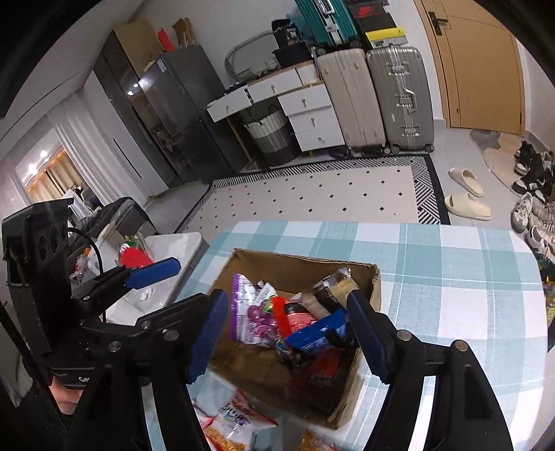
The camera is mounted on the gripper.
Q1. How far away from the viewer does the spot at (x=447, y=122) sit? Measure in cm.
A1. 118.0

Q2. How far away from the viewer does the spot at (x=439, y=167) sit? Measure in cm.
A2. 98.8

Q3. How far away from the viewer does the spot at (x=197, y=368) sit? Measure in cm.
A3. 6.3

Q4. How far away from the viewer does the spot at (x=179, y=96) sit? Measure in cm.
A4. 130.9

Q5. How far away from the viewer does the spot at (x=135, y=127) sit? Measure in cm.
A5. 173.3

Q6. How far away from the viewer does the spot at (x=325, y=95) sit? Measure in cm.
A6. 111.6

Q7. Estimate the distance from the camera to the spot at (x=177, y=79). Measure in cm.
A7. 118.4

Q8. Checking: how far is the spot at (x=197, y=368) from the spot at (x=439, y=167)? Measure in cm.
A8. 141.7

